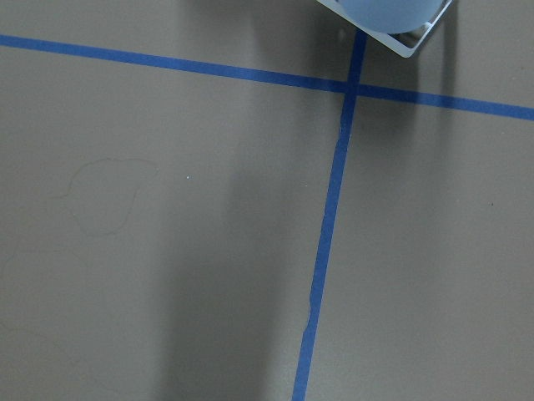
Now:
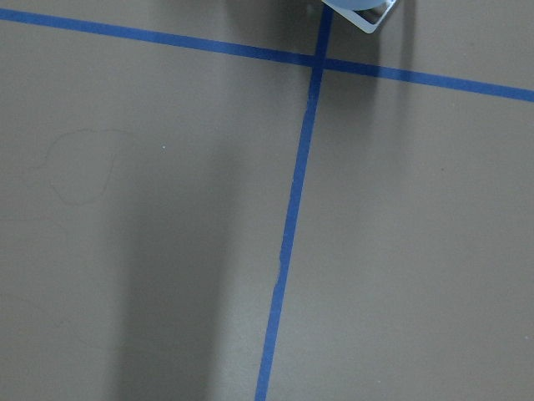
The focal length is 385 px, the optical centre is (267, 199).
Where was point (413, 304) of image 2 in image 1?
[461, 355]
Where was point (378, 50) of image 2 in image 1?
[416, 75]
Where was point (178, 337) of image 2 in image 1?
[198, 383]
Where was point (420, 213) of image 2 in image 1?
[466, 252]
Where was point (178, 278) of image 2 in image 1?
[200, 319]
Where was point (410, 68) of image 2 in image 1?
[453, 93]
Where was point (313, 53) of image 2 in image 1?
[345, 80]
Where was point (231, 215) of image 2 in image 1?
[257, 252]
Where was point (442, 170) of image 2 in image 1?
[491, 205]
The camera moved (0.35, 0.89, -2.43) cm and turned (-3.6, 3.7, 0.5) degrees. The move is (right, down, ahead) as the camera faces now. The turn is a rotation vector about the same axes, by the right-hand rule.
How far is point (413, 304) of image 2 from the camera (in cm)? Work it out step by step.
In image 1: (461, 355)
Lens distortion: small
With the camera's turn undone = (461, 355) rotated by (3.6, -3.7, -0.5) degrees = (428, 322)
Shift in y = 322 − 304 = 18 px
Pixels from centre = 322 − 199 = 123 px
Depth = (focal length × move down − pixels from centre × move ahead) / shift = (385 × 0.89 − 123 × (-2.43)) / 18 = (342.65 − (-298.89)) / 18 = 641.54 / 18 = 35.6 cm
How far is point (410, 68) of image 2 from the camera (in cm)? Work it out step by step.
In image 1: (453, 93)
Lens distortion: small
With the camera's turn undone = (453, 93) rotated by (3.6, -3.7, -0.5) degrees = (425, 68)
Shift in x = 425 − 410 = 15 px
Pixels from centre = 425 − 267 = 158 px
Depth = (focal length × move right − pixels from centre × move ahead) / shift = (385 × 0.35 − 158 × (-2.43)) / 15 = (134.75 − (-383.94)) / 15 = 518.69 / 15 = 34.6 cm
